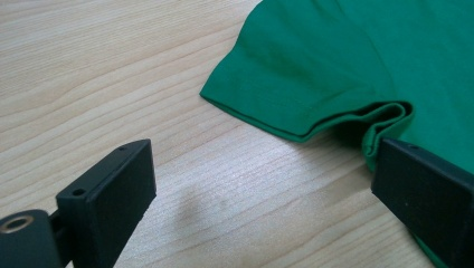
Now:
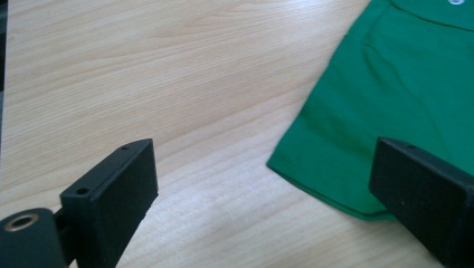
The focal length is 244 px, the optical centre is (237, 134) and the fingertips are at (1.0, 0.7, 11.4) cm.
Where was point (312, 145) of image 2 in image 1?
[249, 72]
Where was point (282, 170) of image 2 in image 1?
[216, 98]
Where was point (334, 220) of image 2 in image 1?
[271, 145]
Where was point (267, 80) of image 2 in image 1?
[208, 18]
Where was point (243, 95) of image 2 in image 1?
[180, 32]
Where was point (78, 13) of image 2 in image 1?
out of view
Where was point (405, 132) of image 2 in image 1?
[345, 56]
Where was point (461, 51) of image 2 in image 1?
out of view
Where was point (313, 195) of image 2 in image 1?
[248, 122]
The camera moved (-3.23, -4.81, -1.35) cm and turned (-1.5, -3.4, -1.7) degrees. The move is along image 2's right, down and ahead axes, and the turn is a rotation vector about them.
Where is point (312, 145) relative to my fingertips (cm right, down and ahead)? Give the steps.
In image 1: (249, 72)
Lens distortion: small
With the camera's turn undone = (249, 72) rotated by (1.5, 3.4, 1.7) degrees = (266, 65)
Shift in y = 65 − 145 = -80 px
Pixels from centre = 65 − 134 = -69 px
Depth = (focal length × move down − pixels from centre × move ahead) ÷ shift = (244 × (-4.81) − (-69) × (-1.35)) ÷ (-80) = (-1173.64 − 93.15) ÷ (-80) = -1266.79 ÷ (-80) = 15.8 cm
Right of the camera = (x − centre x) × depth ÷ focal length = (312 − 237) × 15.8 ÷ 244 = 4.9 cm
Down from the camera = (y − centre y) × depth ÷ focal length = (145 − 134) × 15.8 ÷ 244 = 0.7 cm
Offset = (right, down, depth) − fingertips = (4.9, 0.7, 15.8) − (1.0, 0.7, 11.4) = (3.9, 0.0, 4.4) cm
Between the fingers? no
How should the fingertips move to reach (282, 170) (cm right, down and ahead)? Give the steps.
In image 1: (216, 98)
Lens distortion: small
With the camera's turn undone = (216, 98) rotated by (1.5, 3.4, 1.7) degrees = (232, 91)
Shift in y = 91 − 170 = -79 px
Pixels from centre = 91 − 134 = -43 px
Depth = (focal length × move down − pixels from centre × move ahead) ÷ shift = (244 × (-4.81) − (-43) × (-1.35)) ÷ (-79) = (-1173.64 − 58.05) ÷ (-79) = -1231.69 ÷ (-79) = 15.6 cm
Right of the camera = (x − centre x) × depth ÷ focal length = (282 − 237) × 15.6 ÷ 244 = 2.9 cm
Down from the camera = (y − centre y) × depth ÷ focal length = (170 − 134) × 15.6 ÷ 244 = 2.3 cm
Offset = (right, down, depth) − fingertips = (2.9, 2.3, 15.6) − (1.0, 0.7, 11.4) = (1.9, 1.6, 4.2) cm
Between the fingers? no
